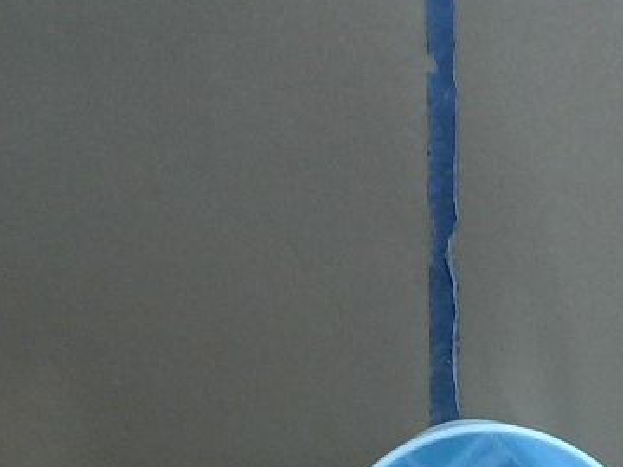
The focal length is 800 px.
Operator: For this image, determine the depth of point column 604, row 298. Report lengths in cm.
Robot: Around 24.7 cm.
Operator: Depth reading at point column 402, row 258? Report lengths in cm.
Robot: Its depth is about 25.8 cm.
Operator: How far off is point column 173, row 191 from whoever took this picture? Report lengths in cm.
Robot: Looks like 27.2 cm.
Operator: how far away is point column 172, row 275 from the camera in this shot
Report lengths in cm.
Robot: 27.0 cm or so.
